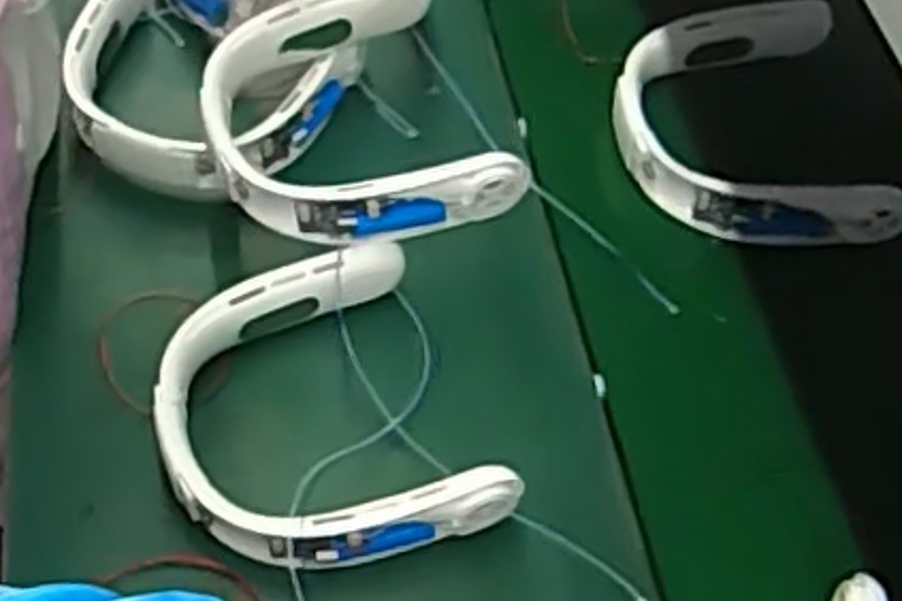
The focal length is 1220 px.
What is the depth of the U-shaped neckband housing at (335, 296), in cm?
82.7
